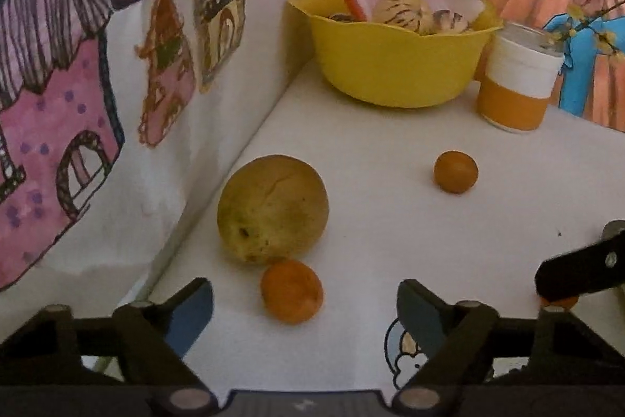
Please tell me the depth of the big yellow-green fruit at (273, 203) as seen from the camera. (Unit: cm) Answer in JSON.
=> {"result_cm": 18}
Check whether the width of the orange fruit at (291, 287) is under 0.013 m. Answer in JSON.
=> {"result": false}
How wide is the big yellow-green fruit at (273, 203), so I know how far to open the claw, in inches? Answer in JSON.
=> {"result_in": 2}
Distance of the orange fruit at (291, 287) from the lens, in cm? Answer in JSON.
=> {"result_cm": 17}
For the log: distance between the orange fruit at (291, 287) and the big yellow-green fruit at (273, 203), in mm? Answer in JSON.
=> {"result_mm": 39}
